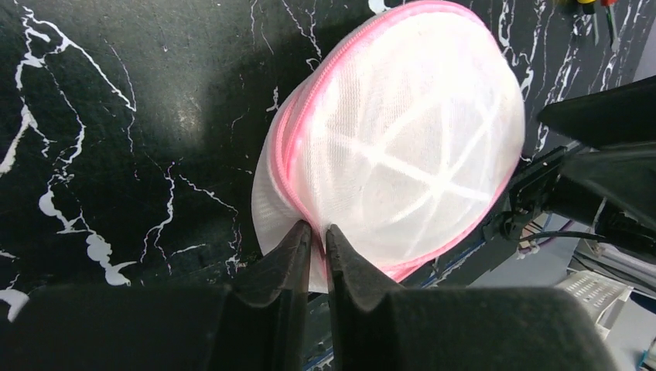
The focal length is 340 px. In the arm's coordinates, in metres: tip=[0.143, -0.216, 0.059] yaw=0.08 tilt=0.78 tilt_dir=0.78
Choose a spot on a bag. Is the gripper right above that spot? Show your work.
Bag: at (392, 148)
Spot straight below the gripper: (268, 195)
Error right in the image ≈ 0.029 m
Error up in the image ≈ 0.035 m
Image right, in the arm's axes = (cos(yaw), sin(yaw)) = (cos(0.08), sin(0.08)) = (0.997, 0.080)
Image up, in the arm's axes = (-sin(yaw), cos(yaw)) = (-0.080, 0.997)
Move = error right × image right + error up × image up = 0.029 × (0.997, 0.080) + 0.035 × (-0.080, 0.997) = (0.026, 0.037) m
New position = tip + move = (0.143, -0.216) + (0.026, 0.037) = (0.169, -0.179) m
Distance to move = √(0.026² + 0.037²) = 0.045 m
Lined up (within 0.02 m)? 0.045 ≥ 0.02, so no
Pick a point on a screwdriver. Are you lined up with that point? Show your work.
Screwdriver: at (613, 42)
Spot straight below the gripper: (268, 195)
Error right in the image ≈ 0.405 m
Error up in the image ≈ 0.080 m
Image right, in the arm's axes = (cos(yaw), sin(yaw)) = (cos(0.08), sin(0.08)) = (0.997, 0.080)
Image up, in the arm's axes = (-sin(yaw), cos(yaw)) = (-0.080, 0.997)
Move = error right × image right + error up × image up = 0.405 × (0.997, 0.080) + 0.080 × (-0.080, 0.997) = (0.397, 0.112) m
New position = tip + move = (0.143, -0.216) + (0.397, 0.112) = (0.540, -0.104) m
Distance to move = √(0.397² + 0.112²) = 0.412 m
Lined up (within 0.02 m)? 0.412 ≥ 0.02, so no
